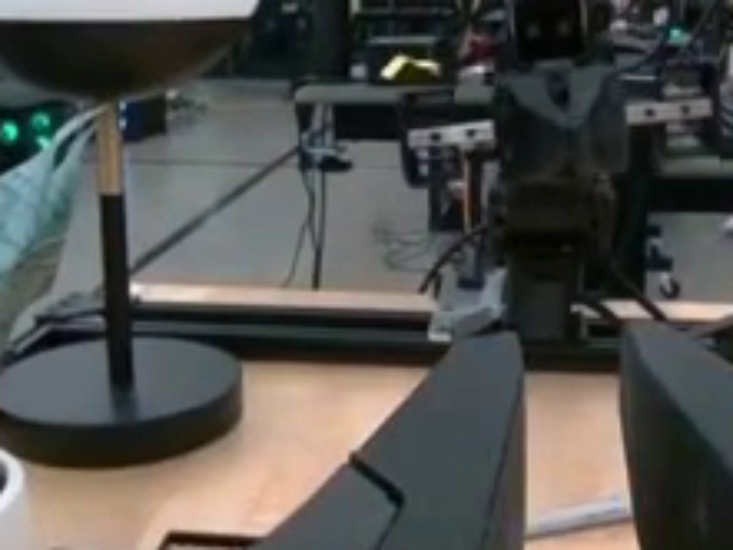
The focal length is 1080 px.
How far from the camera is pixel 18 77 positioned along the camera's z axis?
24.08 inches

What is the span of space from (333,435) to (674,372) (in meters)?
0.595

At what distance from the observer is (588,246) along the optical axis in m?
0.774

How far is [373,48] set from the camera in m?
1.300

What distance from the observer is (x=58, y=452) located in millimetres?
643

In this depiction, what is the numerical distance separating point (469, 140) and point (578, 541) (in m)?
0.226

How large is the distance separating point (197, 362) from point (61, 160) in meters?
0.272

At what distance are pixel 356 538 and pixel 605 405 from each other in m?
0.672

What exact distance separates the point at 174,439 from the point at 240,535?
11.4cm

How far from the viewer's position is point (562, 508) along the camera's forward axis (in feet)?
1.873

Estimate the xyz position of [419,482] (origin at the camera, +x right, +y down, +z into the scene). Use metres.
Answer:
(0.004, 0.013, 0.072)

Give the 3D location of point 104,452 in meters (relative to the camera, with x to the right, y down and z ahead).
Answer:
(-0.147, 0.099, 0.641)

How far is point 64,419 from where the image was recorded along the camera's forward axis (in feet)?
2.126

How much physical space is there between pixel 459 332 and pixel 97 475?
11.13 inches

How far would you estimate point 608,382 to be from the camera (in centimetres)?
75.3

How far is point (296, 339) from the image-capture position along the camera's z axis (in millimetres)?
807

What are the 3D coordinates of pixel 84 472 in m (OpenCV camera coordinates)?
(-0.158, 0.111, 0.641)

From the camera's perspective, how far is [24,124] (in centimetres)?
481.7
